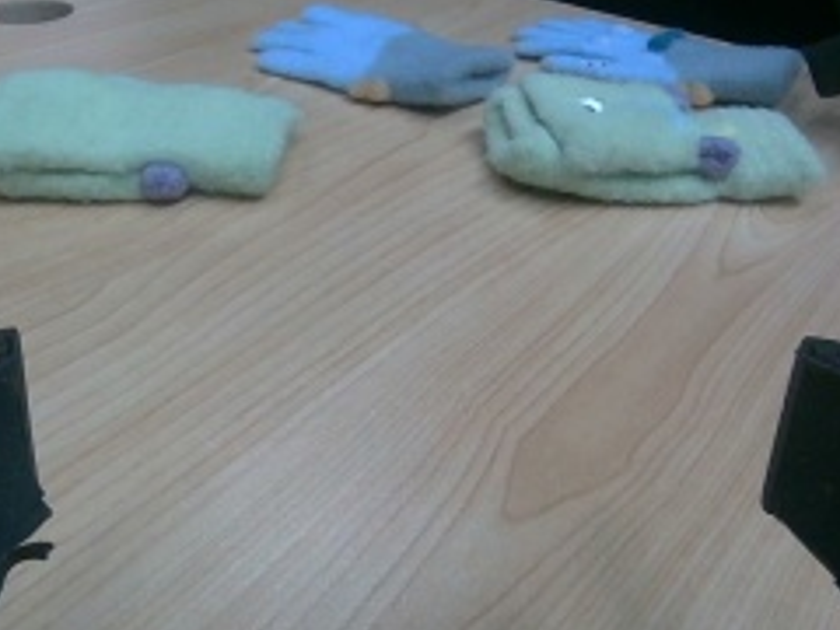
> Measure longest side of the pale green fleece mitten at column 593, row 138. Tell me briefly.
About 12.1 cm.
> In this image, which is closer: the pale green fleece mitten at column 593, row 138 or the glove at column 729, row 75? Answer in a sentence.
It looks like the pale green fleece mitten is nearer.
